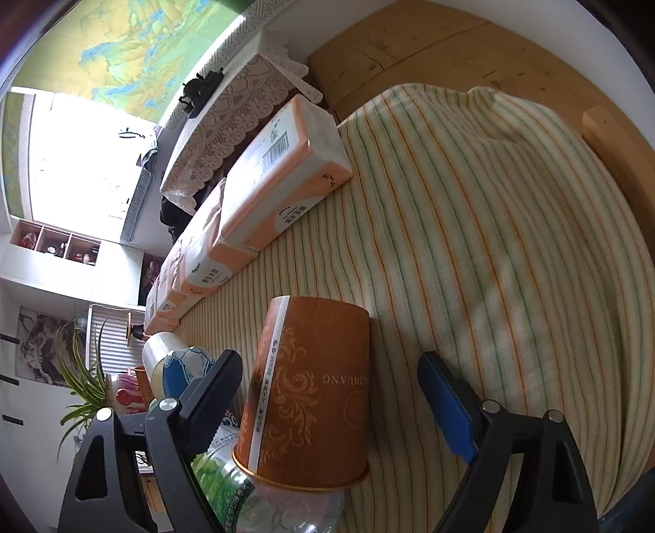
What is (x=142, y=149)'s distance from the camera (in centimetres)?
124.7

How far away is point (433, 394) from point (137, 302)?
9.357 ft

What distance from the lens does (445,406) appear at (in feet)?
0.26

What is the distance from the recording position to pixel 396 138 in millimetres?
143

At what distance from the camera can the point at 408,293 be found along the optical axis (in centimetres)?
12.6

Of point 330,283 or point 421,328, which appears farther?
point 330,283

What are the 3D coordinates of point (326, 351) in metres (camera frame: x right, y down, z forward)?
(-0.001, 0.028, 0.104)

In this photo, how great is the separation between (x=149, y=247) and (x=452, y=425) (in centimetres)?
293.8

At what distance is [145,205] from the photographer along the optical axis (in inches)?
66.04

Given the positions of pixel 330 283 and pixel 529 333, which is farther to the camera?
pixel 330 283

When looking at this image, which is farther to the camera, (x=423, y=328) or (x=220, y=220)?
(x=220, y=220)

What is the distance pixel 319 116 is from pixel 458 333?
0.570 ft

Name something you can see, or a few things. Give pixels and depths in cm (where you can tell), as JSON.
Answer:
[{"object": "orange-brown paper cup", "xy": [311, 394], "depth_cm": 9.5}, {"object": "striped tablecloth", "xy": [491, 230], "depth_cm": 10.1}, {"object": "plastic bottle", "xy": [262, 509]}]

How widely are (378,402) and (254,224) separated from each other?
0.493 ft

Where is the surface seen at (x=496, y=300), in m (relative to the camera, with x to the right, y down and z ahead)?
(0.075, 0.007, 0.095)

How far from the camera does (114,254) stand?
1.95 meters

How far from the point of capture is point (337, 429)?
0.09 metres

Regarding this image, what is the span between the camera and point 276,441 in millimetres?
87
